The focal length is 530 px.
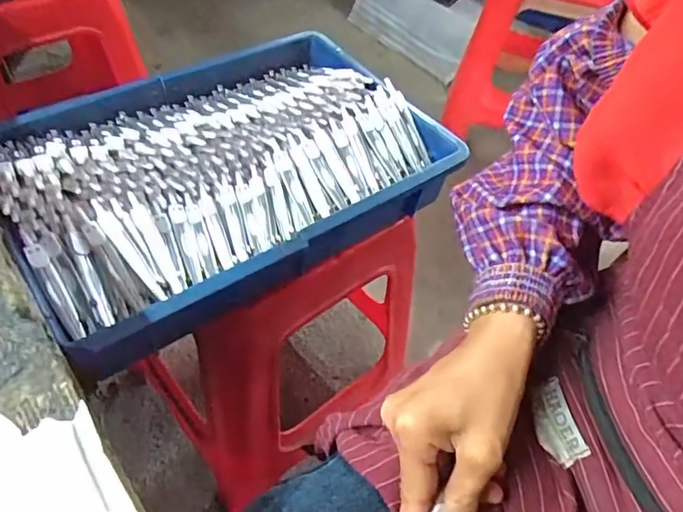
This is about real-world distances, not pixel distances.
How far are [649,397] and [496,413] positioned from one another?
8.4 cm

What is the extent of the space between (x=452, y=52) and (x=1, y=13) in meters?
1.152

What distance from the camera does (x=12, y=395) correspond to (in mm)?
257

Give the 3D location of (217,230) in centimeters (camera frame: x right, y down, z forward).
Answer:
(-11.7, -2.5, 49.9)

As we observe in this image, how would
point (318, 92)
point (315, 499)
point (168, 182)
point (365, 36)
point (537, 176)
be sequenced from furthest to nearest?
point (365, 36) → point (318, 92) → point (168, 182) → point (537, 176) → point (315, 499)

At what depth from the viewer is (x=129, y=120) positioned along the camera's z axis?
54.3 centimetres

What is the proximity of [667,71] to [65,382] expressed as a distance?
0.333 meters

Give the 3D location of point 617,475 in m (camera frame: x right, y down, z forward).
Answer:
(0.154, 0.123, 0.295)

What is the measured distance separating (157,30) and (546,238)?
1.351 m

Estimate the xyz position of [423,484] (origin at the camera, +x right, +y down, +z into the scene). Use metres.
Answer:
(0.044, 0.123, 0.284)

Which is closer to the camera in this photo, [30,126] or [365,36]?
[30,126]

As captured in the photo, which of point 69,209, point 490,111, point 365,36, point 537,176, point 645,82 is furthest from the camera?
point 365,36

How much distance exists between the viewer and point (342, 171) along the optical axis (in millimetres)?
545

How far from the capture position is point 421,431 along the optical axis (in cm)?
28.0

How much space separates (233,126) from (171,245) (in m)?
0.131

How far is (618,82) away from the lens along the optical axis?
0.281m

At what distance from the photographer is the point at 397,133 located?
1.865 feet

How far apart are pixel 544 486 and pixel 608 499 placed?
3.4 centimetres

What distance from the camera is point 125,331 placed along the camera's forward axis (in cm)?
38.1

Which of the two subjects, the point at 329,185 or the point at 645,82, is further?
the point at 329,185

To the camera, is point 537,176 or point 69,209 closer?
point 537,176

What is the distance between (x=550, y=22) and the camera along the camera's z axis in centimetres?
110.5

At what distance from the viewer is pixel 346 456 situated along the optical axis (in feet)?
1.093
